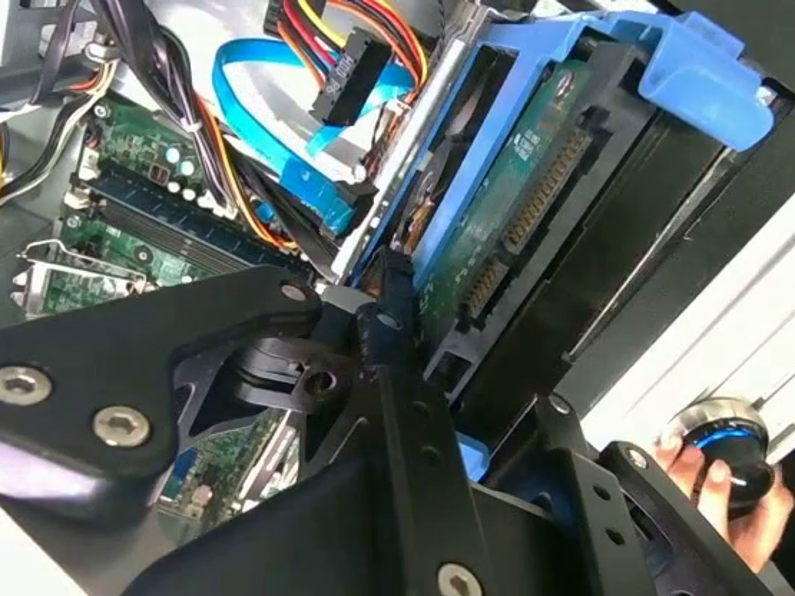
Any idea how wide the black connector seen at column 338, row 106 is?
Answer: 0.012 m.
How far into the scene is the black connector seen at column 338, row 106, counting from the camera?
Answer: 0.143 m.
